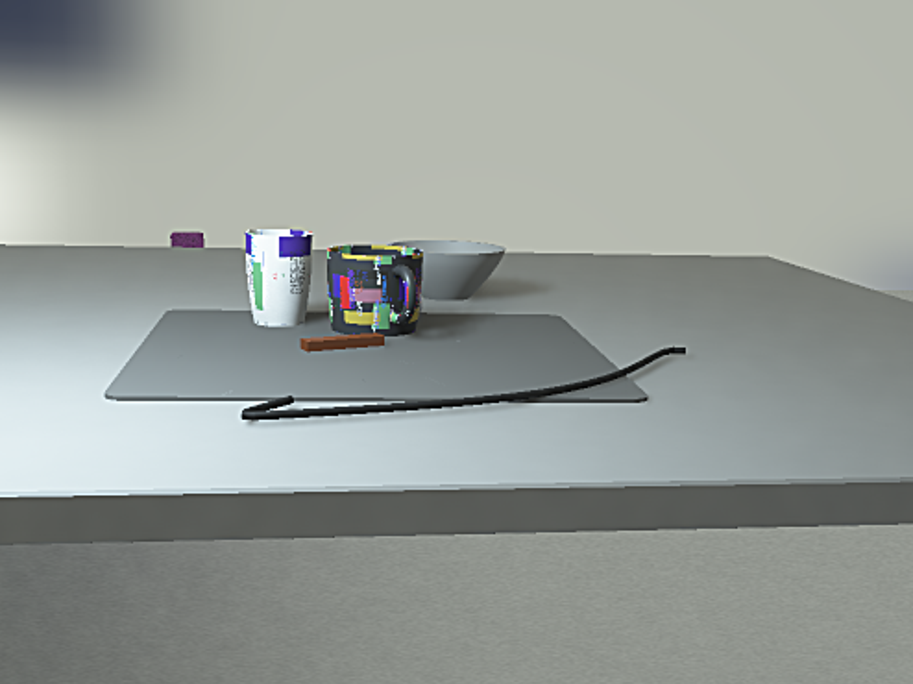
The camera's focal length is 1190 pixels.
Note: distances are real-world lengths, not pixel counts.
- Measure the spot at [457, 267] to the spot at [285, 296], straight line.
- about 0.22 metres
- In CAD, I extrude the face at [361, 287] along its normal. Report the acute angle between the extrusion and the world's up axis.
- about 87°
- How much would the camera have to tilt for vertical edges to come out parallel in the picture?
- about 11°
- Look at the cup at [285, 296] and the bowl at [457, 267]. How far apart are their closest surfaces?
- about 0.15 metres
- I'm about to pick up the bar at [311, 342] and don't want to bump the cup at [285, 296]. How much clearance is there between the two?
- about 0.09 metres
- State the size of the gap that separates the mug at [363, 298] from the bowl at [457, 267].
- about 0.12 metres
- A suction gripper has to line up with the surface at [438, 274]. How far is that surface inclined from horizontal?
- about 55°
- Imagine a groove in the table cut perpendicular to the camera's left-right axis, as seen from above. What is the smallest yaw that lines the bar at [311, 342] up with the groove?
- about 59°
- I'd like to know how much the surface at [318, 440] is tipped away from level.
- about 0°
